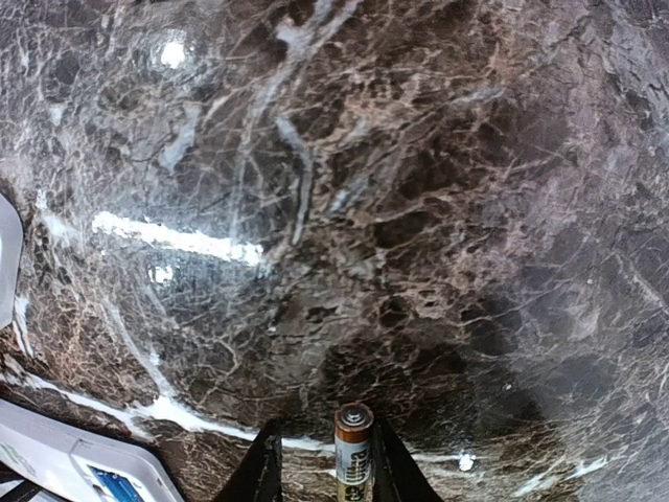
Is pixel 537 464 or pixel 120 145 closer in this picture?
pixel 120 145

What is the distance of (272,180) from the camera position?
0.229ft

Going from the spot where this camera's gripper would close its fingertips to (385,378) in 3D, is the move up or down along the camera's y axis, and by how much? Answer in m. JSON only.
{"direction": "up", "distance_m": 0.020}

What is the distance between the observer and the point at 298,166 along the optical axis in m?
0.07

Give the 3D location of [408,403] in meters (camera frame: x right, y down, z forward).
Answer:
(0.023, 0.041, 0.089)

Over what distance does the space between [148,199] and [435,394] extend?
86mm

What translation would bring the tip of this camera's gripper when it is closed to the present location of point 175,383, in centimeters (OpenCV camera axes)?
(-4.4, -1.3, 0.1)

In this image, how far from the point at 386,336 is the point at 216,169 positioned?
0.05 m

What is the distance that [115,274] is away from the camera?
0.270 feet

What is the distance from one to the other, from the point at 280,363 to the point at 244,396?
0.059 ft

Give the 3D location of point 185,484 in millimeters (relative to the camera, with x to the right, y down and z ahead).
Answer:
(-58, 97, 119)

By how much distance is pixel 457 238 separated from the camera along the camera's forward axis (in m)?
0.07

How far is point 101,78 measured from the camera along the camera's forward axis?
0.06 metres

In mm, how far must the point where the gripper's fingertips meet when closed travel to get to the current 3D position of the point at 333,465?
20

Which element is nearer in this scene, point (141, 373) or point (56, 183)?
point (56, 183)

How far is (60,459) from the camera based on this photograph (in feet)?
0.33

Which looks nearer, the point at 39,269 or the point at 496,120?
the point at 496,120

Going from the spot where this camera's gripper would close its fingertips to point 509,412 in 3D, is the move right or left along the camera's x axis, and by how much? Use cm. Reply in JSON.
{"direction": "right", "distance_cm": 5.4}

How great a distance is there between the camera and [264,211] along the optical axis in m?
0.07

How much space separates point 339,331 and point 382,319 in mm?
10

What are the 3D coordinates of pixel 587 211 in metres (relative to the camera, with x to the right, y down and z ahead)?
(0.059, -0.009, 0.065)

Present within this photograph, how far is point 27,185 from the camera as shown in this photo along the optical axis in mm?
75

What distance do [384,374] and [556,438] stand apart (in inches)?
2.84

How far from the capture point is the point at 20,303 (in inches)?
3.62

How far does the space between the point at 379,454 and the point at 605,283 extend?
71 mm
